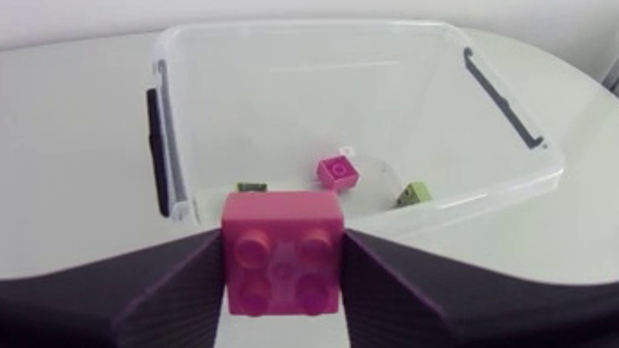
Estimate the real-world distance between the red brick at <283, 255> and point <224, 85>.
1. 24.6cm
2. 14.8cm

1

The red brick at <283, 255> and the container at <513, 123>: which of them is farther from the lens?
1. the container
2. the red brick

1

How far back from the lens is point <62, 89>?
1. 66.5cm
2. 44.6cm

2

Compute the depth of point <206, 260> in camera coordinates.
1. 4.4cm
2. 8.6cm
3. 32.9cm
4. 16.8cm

2

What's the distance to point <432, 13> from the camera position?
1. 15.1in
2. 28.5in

2

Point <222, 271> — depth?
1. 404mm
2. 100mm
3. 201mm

2

